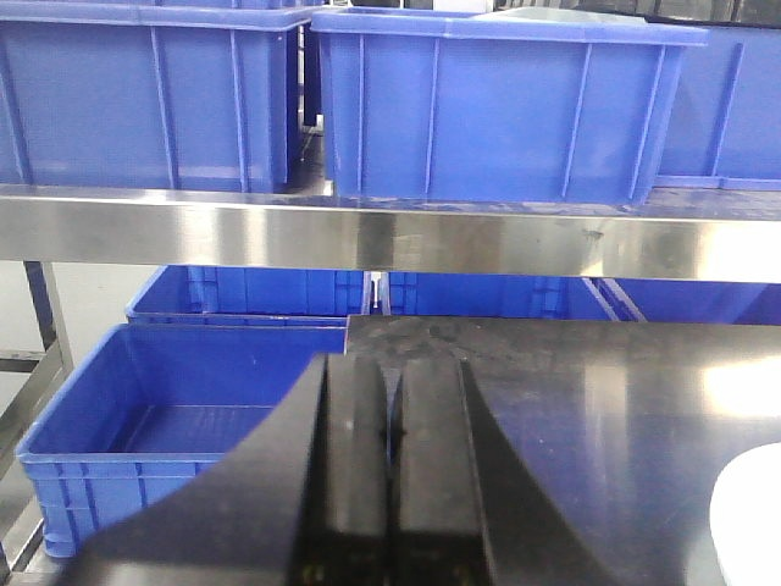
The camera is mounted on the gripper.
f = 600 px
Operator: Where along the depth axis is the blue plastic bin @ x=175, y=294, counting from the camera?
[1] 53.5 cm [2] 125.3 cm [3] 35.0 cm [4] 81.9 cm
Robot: 2
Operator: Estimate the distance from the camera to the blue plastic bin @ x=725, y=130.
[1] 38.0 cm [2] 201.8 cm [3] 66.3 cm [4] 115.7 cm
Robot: 3
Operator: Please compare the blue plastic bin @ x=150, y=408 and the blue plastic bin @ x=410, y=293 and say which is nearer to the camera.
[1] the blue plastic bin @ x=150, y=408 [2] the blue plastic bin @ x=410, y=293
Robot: 1
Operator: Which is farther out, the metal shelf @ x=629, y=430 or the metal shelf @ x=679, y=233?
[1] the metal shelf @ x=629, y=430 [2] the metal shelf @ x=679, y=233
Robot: 2
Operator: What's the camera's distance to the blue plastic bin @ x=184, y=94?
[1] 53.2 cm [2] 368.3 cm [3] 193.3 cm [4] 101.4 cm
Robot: 1
